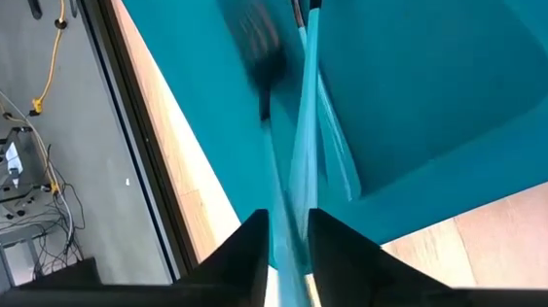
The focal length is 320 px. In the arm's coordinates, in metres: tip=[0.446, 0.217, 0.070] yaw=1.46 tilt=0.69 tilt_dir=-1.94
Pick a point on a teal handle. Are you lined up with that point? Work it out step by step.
Teal handle: at (304, 173)
Going straight down, the gripper lands at: (293, 218)
Offset right in the picture ~ -0.001 m
Offset up in the picture ~ 0.015 m
Picture right, in the arm's axes = (cos(yaw), sin(yaw)) = (cos(1.46), sin(1.46)) = (0.111, 0.994)
Picture up, in the arm's axes = (-sin(yaw), cos(yaw)) = (-0.994, 0.111)
Move = offset right * picture right + offset up * picture up = -0.001 * (0.111, 0.994) + 0.015 * (-0.994, 0.111) = (-0.015, 0.001) m
Target = tip + move = (0.446, 0.217) + (-0.015, 0.001) = (0.431, 0.218) m
Distance to move = sqrt((-0.015)**2 + 0.001**2) = 0.015 m
Lined up (within 0.02 m)? 0.015 < 0.02, so yes
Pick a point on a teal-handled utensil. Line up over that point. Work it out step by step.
Teal-handled utensil: at (303, 134)
Going straight down, the gripper lands at: (293, 218)
Offset right in the picture ~ -0.004 m
Offset up in the picture ~ 0.029 m
Picture right, in the arm's axes = (cos(yaw), sin(yaw)) = (cos(1.46), sin(1.46)) = (0.111, 0.994)
Picture up, in the arm's axes = (-sin(yaw), cos(yaw)) = (-0.994, 0.111)
Move = offset right * picture right + offset up * picture up = -0.004 * (0.111, 0.994) + 0.029 * (-0.994, 0.111) = (-0.029, -0.001) m
Target = tip + move = (0.446, 0.217) + (-0.029, -0.001) = (0.417, 0.216) m
Distance to move = sqrt((-0.029)**2 + (-0.001)**2) = 0.029 m
Lined up before moving (within 0.02 m)? 0.029 >= 0.02, so no
